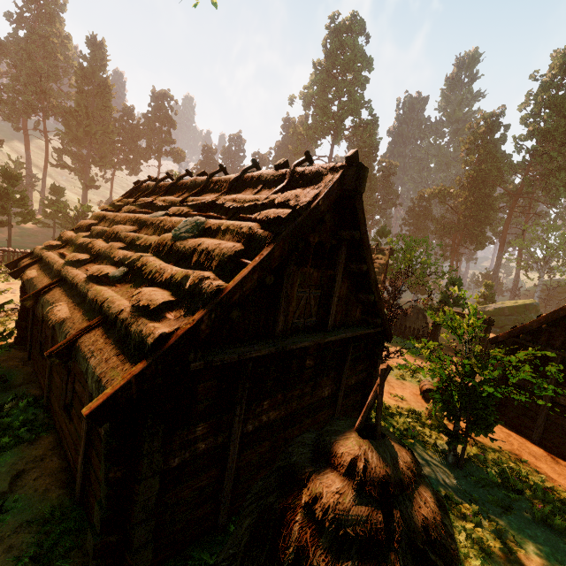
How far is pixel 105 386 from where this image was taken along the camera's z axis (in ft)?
12.6

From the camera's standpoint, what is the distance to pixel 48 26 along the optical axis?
163ft

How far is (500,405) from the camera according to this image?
12.5 m

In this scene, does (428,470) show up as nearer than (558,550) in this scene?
No

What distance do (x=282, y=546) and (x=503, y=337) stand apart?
44.5 feet

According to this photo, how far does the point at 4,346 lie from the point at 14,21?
7485cm

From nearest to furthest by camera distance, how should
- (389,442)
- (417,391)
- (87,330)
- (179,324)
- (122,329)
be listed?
(389,442) < (179,324) < (122,329) < (87,330) < (417,391)

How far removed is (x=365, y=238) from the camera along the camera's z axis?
24.3 feet

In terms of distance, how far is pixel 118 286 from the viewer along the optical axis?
611cm

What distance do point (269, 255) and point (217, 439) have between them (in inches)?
140

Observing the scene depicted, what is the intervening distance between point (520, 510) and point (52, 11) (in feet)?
276

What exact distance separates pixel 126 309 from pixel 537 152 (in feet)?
204

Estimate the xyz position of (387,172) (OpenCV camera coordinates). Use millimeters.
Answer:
(24093, -25313, 65062)

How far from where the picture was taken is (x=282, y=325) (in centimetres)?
632

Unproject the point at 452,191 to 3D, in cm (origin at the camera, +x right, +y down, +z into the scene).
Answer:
(3447, -1863, 5759)

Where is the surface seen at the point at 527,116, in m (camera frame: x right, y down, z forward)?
(38.23, -26.07, 44.25)

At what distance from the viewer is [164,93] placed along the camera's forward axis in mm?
59656

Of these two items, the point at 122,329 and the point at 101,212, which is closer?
the point at 122,329

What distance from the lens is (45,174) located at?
52.3 m

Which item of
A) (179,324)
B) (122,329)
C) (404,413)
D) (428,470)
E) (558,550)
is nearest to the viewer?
(179,324)

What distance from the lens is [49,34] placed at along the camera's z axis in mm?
48156

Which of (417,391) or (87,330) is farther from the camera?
(417,391)

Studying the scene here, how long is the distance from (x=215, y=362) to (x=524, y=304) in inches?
1711
